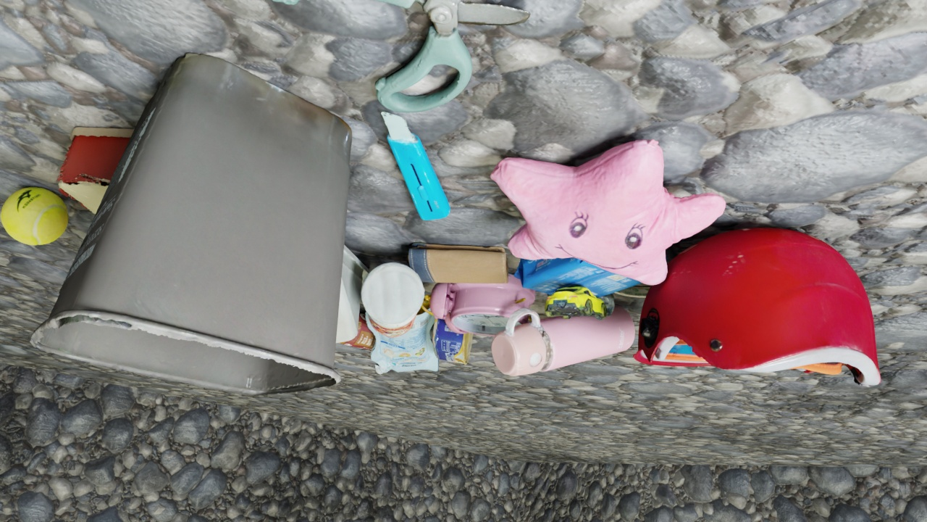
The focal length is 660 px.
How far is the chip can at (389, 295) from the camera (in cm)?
85.5
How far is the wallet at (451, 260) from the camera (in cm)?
79.7
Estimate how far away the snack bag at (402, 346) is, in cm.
104.7
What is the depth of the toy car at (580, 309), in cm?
84.1
